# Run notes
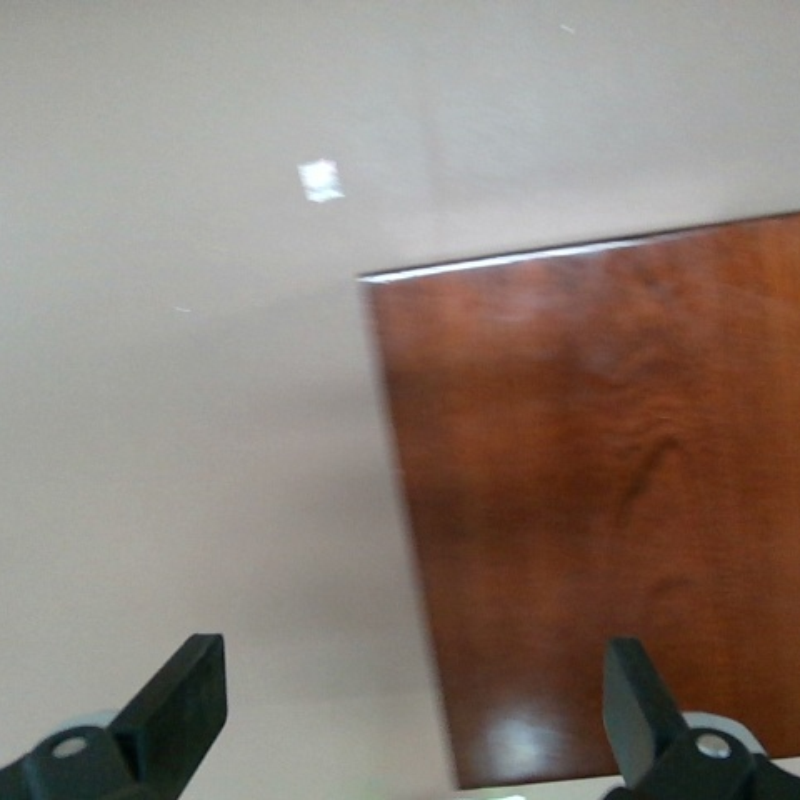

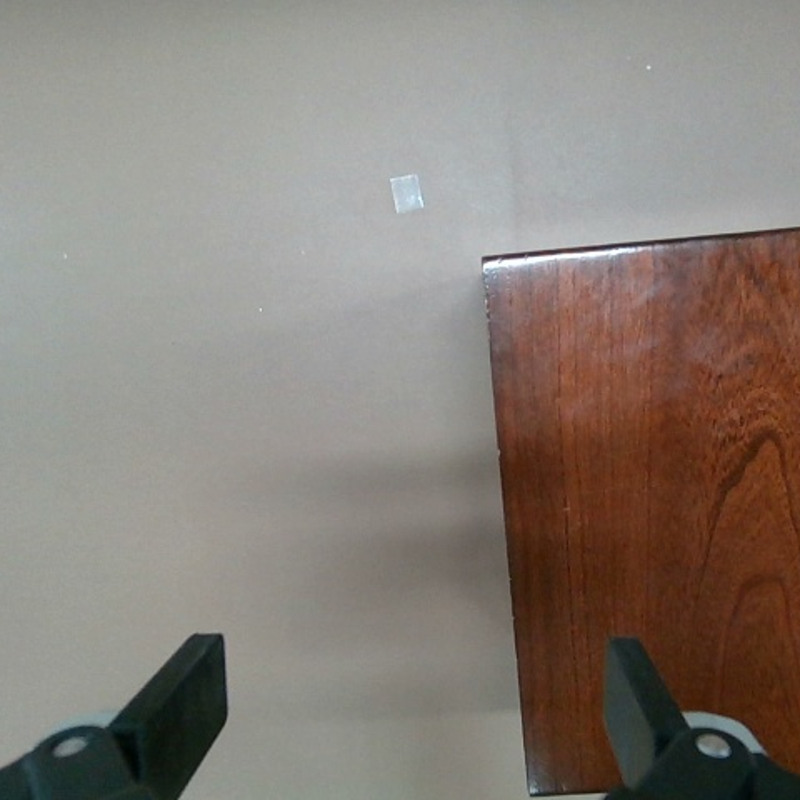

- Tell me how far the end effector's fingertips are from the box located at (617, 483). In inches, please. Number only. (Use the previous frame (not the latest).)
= 9.1
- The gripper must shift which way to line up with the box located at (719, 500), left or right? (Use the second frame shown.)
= right
